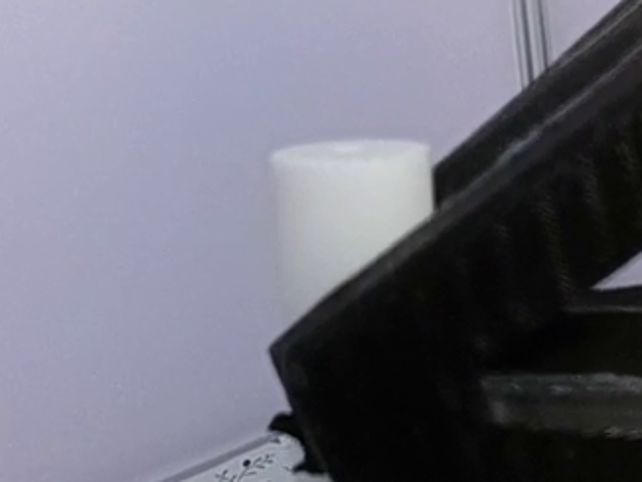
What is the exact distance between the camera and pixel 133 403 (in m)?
0.581

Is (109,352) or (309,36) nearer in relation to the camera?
(109,352)

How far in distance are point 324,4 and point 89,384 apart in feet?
1.338

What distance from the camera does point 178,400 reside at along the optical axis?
604 millimetres

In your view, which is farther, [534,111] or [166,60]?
[166,60]

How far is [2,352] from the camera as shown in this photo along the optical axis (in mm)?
513

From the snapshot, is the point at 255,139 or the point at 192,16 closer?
the point at 192,16

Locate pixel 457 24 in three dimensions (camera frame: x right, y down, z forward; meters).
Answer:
(0.148, -0.236, 0.700)

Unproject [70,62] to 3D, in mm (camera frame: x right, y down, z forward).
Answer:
(-203, -141, 503)

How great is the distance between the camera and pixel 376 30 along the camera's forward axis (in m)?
0.647

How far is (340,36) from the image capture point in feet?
2.057

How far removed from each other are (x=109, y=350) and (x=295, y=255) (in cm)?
54.1

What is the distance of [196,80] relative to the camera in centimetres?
56.2

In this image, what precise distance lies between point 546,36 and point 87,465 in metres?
0.677

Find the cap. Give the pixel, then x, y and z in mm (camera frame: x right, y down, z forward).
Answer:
[348, 210], at (2, -3, 58)

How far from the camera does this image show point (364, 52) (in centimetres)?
64.5

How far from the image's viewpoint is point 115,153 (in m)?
0.538

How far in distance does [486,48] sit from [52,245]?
509 millimetres
